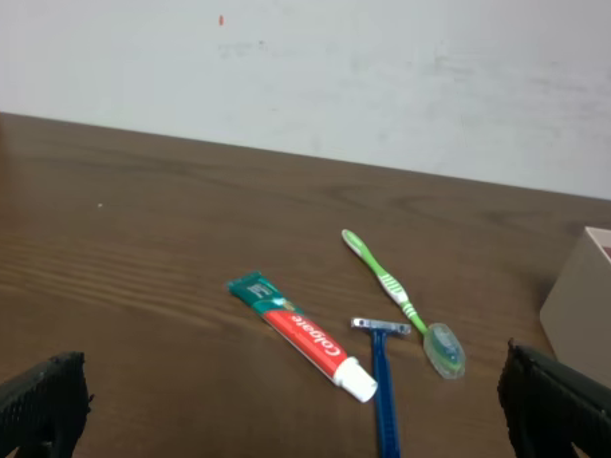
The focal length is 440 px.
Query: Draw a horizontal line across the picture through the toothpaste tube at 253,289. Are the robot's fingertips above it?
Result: No
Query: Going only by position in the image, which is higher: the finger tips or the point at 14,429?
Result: The finger tips
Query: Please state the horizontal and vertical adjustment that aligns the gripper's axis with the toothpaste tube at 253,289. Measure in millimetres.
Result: Left: 26 millimetres, down: 135 millimetres
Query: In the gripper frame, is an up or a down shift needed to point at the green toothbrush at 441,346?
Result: Down
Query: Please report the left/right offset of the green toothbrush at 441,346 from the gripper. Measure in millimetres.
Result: Right: 110 millimetres
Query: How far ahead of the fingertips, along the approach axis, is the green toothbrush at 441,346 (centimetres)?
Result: 16.6 centimetres
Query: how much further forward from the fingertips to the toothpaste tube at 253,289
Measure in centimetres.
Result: 21.9 centimetres
